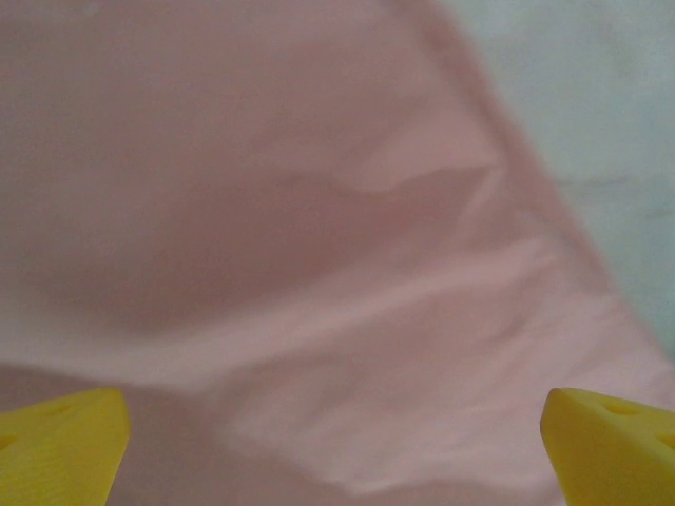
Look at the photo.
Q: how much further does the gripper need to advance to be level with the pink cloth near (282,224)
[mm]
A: 80 millimetres ahead.
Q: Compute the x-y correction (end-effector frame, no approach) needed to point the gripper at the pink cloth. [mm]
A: Adjust 19 millimetres to the left and 13 millimetres up.
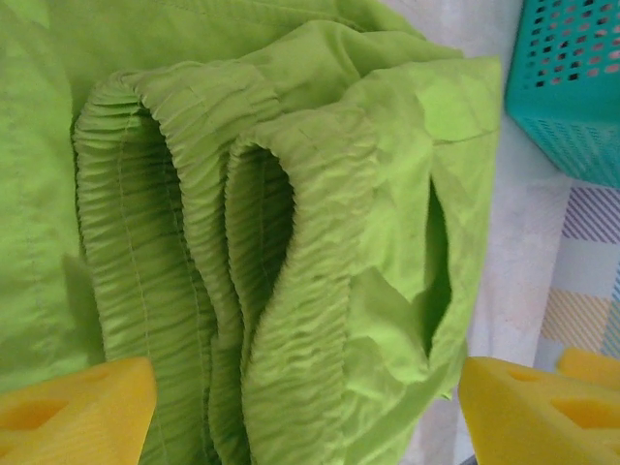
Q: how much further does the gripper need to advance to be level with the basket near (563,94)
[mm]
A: 271 millimetres ahead.
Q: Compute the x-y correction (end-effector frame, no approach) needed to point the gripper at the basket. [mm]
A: Adjust 220 millimetres to the right and 39 millimetres up.
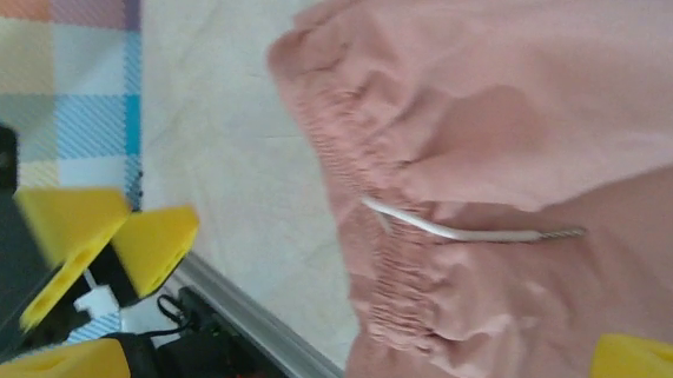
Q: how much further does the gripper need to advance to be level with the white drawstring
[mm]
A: 113 millimetres ahead.
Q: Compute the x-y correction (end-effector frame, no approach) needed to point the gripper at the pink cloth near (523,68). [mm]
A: Adjust 64 millimetres to the right and 36 millimetres up.
